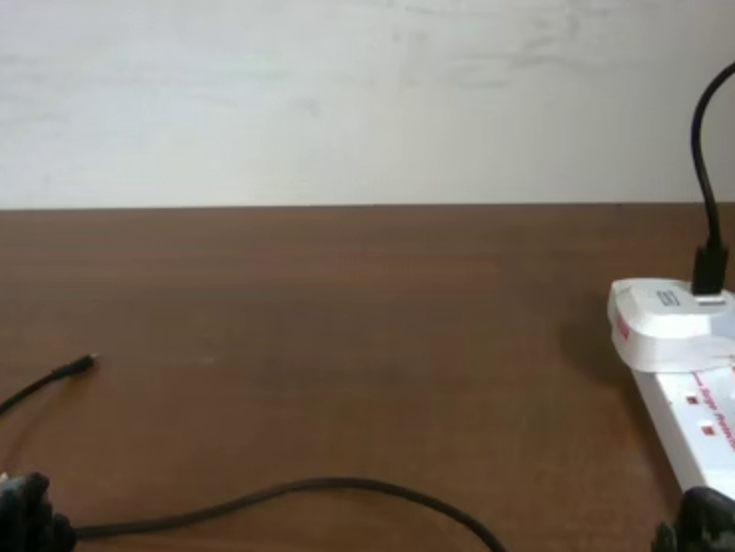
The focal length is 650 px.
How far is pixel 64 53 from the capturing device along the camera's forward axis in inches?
22.72

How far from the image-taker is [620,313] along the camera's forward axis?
0.360 m

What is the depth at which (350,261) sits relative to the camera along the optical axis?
0.533m

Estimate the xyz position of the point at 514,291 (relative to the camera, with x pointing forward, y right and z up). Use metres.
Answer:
(0.483, 0.109, -0.011)

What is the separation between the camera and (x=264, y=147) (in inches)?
24.03

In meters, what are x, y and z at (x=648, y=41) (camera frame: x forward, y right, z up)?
(0.546, 0.238, 0.199)

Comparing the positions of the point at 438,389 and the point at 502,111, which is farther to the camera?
the point at 502,111

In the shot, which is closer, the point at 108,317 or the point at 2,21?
the point at 108,317

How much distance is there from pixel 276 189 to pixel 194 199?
0.273ft

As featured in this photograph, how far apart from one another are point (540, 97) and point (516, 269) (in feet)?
0.551

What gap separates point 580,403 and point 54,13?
0.530 meters

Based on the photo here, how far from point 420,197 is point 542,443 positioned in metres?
0.329

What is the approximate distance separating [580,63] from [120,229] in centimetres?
44.0

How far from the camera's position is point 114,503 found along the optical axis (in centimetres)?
31.9

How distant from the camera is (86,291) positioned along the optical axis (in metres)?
0.506

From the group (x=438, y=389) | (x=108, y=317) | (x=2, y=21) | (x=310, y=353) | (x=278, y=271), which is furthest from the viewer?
(x=2, y=21)

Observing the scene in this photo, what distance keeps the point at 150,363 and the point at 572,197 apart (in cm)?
41.1

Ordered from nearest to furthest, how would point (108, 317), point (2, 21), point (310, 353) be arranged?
point (310, 353) → point (108, 317) → point (2, 21)

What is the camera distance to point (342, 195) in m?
0.630

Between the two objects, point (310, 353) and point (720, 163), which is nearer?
point (310, 353)

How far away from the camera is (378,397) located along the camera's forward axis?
1.258ft

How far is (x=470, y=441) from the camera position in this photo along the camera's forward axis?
34.7 centimetres

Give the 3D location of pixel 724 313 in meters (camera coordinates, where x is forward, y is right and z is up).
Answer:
(0.343, 0.190, -0.020)
